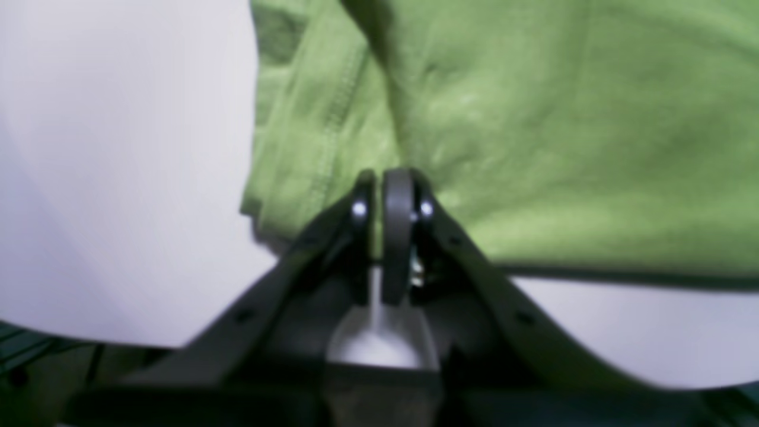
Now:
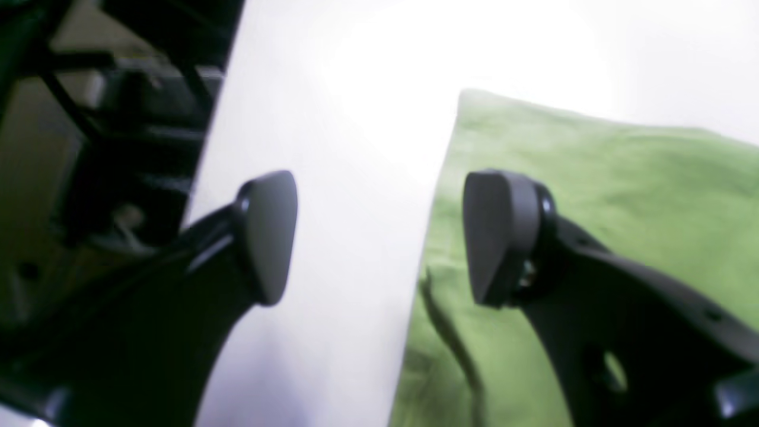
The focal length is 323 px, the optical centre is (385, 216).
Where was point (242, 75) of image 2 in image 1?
out of view
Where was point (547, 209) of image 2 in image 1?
moved
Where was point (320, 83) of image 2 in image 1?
out of view
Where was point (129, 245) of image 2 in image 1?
out of view
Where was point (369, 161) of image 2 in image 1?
out of view
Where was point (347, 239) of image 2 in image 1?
out of view
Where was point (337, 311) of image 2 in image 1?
out of view
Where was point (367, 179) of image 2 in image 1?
out of view
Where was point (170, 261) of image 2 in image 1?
on the gripper
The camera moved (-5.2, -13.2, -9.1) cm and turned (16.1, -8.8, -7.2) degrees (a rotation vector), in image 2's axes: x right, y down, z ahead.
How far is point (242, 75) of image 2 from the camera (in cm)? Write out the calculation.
In image 1: out of view, so can't triangulate
Depth by eye ~ 31.1 cm
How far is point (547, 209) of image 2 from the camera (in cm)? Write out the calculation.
In image 1: it moved, so can't triangulate
Depth by eye ~ 7.6 cm
